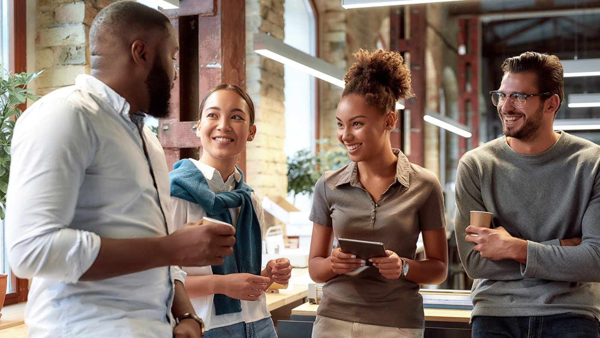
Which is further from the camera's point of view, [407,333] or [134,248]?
[407,333]

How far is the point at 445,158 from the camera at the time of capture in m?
16.3

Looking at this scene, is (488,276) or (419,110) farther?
(419,110)

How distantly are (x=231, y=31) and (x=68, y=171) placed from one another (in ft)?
6.57

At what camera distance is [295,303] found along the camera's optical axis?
3752 millimetres

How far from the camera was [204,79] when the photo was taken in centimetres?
291

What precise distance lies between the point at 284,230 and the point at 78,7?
3385 millimetres

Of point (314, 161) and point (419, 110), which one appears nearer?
point (314, 161)

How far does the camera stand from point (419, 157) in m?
10.4

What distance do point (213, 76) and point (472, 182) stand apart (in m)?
1.40

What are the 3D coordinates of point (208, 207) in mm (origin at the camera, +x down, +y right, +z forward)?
(119, -282, 1854)

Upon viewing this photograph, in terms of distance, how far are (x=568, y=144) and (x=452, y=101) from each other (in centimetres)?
1498

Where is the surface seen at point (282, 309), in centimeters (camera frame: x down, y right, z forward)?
(86, -11, 371)

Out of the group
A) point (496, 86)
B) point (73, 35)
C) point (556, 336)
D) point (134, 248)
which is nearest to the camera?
point (134, 248)

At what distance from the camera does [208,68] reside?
114 inches

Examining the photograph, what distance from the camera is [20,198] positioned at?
1.12m

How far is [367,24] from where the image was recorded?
388 inches

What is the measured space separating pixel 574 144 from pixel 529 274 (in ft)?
1.53

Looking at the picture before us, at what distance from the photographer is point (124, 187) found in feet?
4.14

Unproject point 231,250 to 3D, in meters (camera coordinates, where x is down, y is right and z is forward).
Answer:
(0.18, -0.15, 1.30)

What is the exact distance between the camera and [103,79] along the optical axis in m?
1.33

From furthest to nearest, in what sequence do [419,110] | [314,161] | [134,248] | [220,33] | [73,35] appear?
[419,110], [314,161], [73,35], [220,33], [134,248]

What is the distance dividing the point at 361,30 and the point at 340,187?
310 inches
